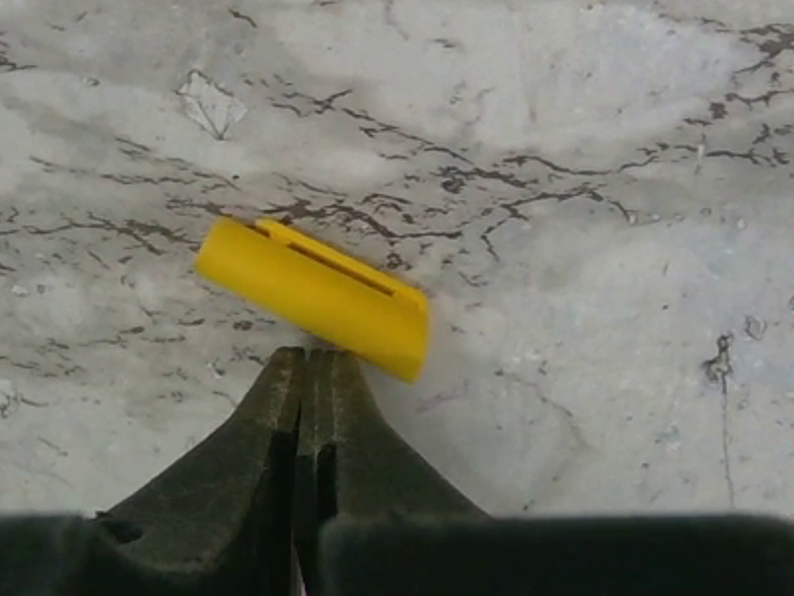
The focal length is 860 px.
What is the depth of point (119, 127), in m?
0.147
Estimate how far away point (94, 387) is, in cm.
15.9
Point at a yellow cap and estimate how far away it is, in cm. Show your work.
Pixel: (307, 284)
Edges: (211, 232), (427, 344)
Span in pixels = sqrt((427 - 211)^2 + (344 - 232)^2) = 243 px
Real span: about 4.1 cm
Depth = focal length * real span / span in pixels = 860 * 4.1 / 243 = 14.5 cm
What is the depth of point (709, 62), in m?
0.138
